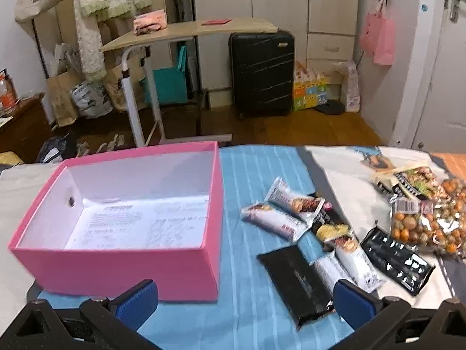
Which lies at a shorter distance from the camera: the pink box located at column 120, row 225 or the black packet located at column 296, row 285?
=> The closer one is the black packet.
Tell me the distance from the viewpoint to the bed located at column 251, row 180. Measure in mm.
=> Looks like 523 millimeters.
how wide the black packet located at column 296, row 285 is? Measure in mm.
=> 59 millimeters
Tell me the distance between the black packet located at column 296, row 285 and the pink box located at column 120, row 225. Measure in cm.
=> roughly 30.5 centimeters
